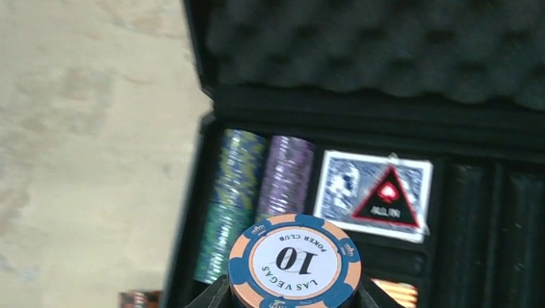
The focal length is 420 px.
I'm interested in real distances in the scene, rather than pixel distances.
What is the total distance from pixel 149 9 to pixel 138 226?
0.821ft

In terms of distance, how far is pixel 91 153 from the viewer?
1.550 feet

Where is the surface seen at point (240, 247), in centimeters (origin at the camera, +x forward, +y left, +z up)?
(12.7, 1.0, -2.9)

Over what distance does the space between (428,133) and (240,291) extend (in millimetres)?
252

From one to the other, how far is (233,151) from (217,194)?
4.0cm

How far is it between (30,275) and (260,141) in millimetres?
297

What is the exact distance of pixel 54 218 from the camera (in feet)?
1.52

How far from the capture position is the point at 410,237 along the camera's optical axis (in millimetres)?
328

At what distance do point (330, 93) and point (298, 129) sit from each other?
0.133 ft

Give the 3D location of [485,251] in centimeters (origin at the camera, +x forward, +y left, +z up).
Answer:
(31.9, -17.1, -7.8)

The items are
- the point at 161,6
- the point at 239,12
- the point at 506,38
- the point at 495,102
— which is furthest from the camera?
the point at 161,6

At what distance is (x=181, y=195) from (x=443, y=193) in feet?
0.82

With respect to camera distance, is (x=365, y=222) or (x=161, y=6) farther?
(x=161, y=6)

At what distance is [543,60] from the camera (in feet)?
0.93

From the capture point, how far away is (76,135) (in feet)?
1.59

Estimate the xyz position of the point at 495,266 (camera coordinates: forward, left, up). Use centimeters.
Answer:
(30.9, -17.4, -8.7)

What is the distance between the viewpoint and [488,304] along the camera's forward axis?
30.2 cm

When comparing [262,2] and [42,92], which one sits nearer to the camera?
[262,2]

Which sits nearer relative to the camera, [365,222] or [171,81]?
[365,222]

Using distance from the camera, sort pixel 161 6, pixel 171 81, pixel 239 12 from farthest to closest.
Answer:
pixel 161 6
pixel 171 81
pixel 239 12

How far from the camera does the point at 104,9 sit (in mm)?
520

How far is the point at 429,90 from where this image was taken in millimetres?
323

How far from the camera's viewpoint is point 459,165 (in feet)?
1.12
